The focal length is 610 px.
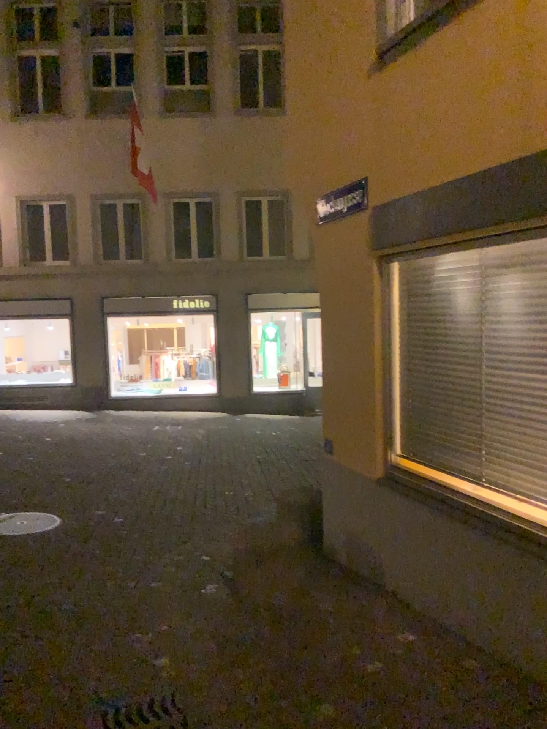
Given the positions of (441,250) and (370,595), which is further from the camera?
(370,595)

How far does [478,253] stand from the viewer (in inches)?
126

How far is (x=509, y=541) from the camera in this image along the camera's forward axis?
9.96 feet

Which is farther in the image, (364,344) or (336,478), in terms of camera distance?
(336,478)

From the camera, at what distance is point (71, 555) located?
16.3 feet

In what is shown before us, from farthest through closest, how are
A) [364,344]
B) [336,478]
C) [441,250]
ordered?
[336,478]
[364,344]
[441,250]

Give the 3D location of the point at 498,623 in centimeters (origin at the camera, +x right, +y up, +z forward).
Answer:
(115, -136, 309)

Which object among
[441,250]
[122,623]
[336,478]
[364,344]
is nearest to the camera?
[441,250]

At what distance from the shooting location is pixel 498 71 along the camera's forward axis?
2.94 m

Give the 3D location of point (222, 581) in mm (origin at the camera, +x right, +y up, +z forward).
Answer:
(-362, -1622, 4387)

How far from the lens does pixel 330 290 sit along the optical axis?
475 cm

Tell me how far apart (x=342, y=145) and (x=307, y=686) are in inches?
139

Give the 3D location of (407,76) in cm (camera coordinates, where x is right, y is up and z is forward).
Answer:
(81, 167, 363)

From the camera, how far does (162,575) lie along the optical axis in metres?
4.57

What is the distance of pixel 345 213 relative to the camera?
14.8 feet

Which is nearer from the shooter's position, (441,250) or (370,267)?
(441,250)

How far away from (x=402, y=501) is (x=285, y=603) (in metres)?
1.01

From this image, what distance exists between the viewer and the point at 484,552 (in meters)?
3.18

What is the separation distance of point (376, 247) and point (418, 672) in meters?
2.54

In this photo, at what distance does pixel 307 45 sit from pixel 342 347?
8.23 ft

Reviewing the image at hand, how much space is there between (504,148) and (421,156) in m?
0.68

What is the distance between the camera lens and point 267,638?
351cm

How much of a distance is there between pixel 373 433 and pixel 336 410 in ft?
2.06
